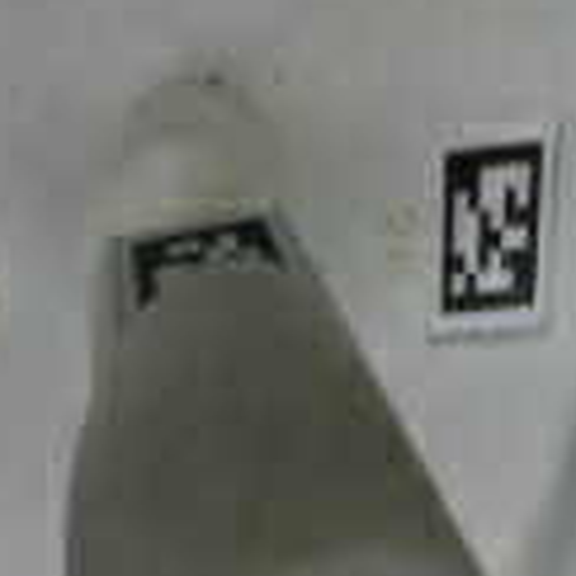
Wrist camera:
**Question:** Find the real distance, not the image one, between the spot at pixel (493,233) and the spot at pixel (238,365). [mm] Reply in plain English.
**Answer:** Somewhere around 99 mm.

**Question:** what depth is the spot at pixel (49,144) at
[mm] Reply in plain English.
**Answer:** About 148 mm from the camera.

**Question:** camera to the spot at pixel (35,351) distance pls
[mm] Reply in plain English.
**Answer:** Roughly 156 mm from the viewpoint.

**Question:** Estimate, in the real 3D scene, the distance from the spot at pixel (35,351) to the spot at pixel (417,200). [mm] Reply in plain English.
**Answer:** Roughly 83 mm in a straight line.

